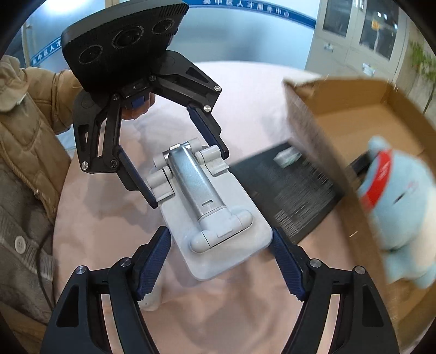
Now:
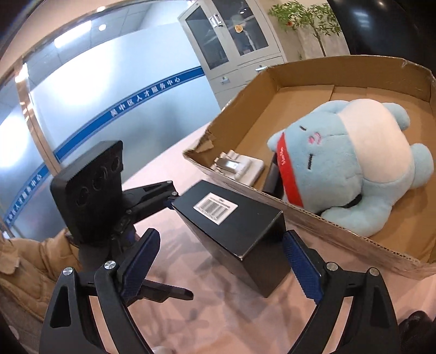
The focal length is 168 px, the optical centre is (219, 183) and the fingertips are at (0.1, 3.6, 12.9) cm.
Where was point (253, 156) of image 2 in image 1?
[333, 136]
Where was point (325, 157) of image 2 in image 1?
[408, 208]
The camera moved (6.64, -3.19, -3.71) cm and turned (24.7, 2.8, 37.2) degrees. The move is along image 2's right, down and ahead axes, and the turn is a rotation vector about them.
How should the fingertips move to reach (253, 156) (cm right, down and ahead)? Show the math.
Same point in image 1: (333, 136)
Lens distortion: too large to triangulate
Estimated depth ≈ 31.6 cm
Right of the camera ≈ 6.7 cm
Down from the camera ≈ -5.2 cm
From the fingertips = (right, down, depth) - fingertips = (6.7, -5.2, 31.6) - (0.1, 3.6, 12.9) = (6.6, -8.8, 18.7) cm
If I closed now, would that point be between the fingertips? no
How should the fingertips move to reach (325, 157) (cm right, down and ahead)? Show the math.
Same point in image 1: (408, 208)
Lens distortion: too large to triangulate
Estimated depth ≈ 12.9 cm
Right of the camera ≈ 9.6 cm
Down from the camera ≈ -2.3 cm
From the fingertips = (right, down, depth) - fingertips = (9.6, -2.3, 12.9) - (0.1, 3.6, 12.9) = (9.5, -5.9, 0.0) cm
If I closed now, would that point be between the fingertips? no
